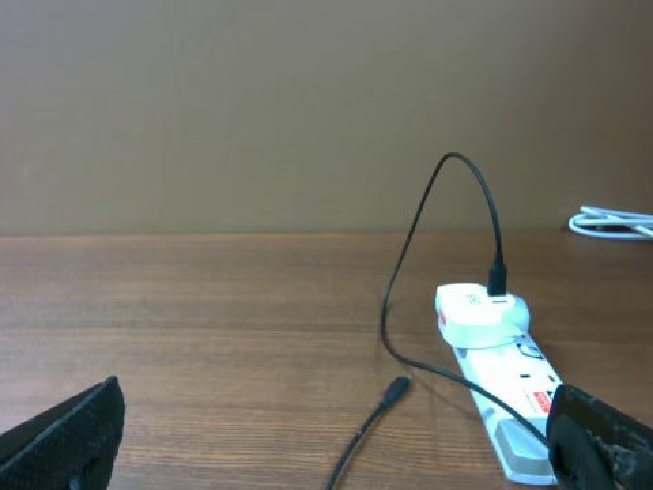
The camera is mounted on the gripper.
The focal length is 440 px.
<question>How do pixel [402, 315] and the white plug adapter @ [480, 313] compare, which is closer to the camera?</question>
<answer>The white plug adapter @ [480, 313]</answer>
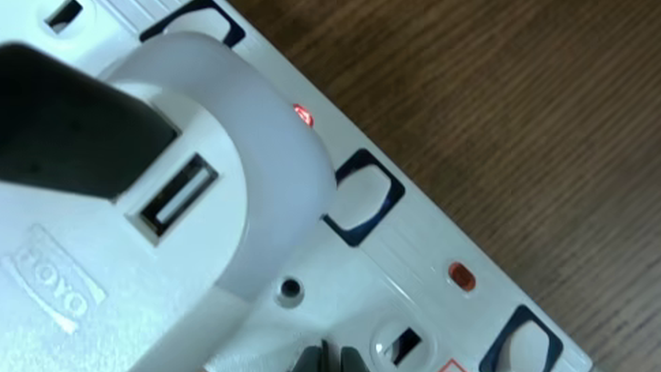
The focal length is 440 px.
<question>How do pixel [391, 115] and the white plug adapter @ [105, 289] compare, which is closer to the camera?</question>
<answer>The white plug adapter @ [105, 289]</answer>
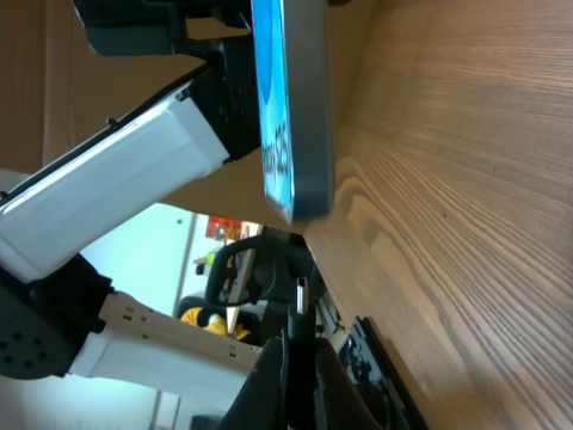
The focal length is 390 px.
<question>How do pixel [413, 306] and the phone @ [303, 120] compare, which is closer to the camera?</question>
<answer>The phone @ [303, 120]</answer>
